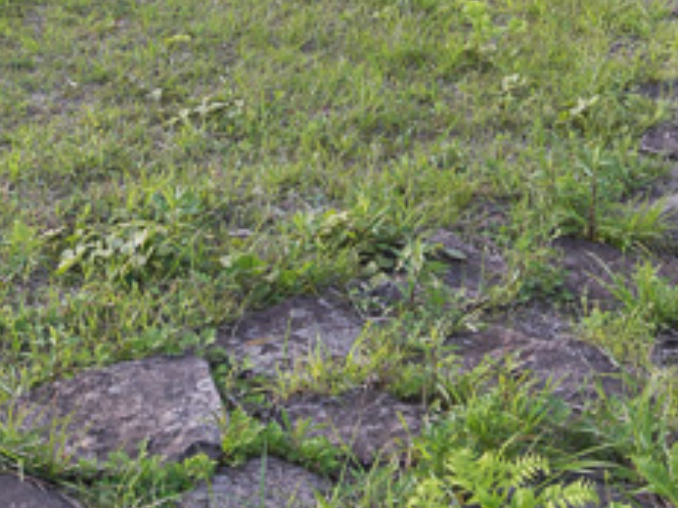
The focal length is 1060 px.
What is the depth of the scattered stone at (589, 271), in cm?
248.2
